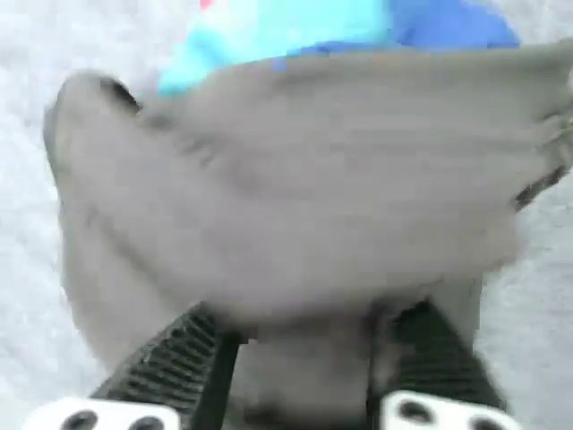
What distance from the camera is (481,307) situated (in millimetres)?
223

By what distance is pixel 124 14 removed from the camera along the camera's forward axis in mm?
207

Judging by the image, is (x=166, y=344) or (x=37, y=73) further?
(x=37, y=73)

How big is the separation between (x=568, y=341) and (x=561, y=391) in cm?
3.1

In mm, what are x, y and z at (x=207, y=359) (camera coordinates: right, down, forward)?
(-16, 33, 91)

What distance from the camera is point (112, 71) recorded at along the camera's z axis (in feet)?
0.695

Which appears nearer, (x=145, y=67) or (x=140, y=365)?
(x=140, y=365)

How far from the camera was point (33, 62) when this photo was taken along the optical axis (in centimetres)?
21.4

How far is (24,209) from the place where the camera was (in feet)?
0.742

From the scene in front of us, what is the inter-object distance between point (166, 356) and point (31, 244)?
0.590 ft

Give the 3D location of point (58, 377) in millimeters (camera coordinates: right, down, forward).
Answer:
(-131, 100, 244)

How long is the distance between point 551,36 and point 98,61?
8.94 inches

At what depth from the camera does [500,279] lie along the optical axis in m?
0.220

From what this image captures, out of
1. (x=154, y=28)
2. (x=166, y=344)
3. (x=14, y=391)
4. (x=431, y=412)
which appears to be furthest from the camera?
(x=14, y=391)

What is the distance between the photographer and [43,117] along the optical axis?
8.53 inches

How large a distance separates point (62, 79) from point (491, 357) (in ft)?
0.910

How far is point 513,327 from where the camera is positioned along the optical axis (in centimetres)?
22.5
